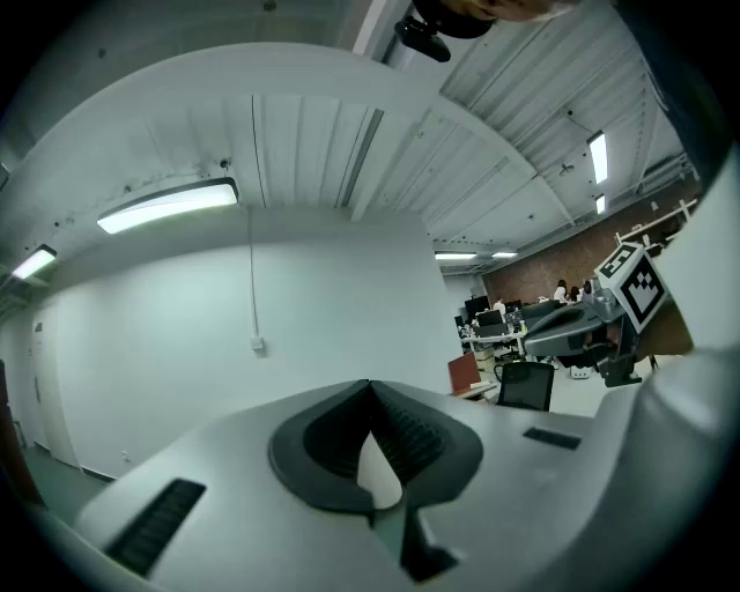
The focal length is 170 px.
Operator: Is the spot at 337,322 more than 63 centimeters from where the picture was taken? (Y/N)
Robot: Y
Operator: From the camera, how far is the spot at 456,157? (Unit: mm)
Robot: 1376 millimeters.
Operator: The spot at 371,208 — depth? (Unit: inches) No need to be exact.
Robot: Looks like 77 inches.
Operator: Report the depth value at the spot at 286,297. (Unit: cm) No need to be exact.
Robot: It's 136 centimeters away.
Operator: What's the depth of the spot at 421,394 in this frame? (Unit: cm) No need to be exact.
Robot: The depth is 9 centimeters.
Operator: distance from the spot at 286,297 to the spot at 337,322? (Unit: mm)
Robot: Estimated: 473 millimeters.
